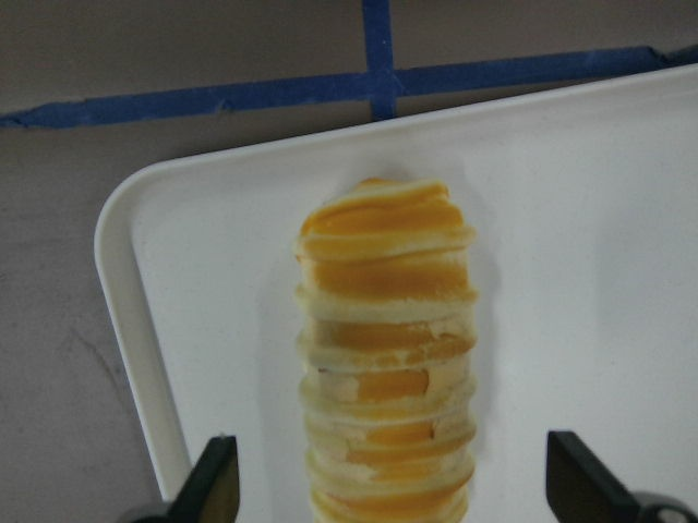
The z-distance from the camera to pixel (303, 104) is 8 in.
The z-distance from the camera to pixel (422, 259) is 7 in.
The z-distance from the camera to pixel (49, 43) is 7 in.
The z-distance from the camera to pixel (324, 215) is 7 in.
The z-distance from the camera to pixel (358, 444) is 7 in.
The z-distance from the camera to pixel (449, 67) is 8 in.
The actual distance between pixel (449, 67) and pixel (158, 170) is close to 5 in.
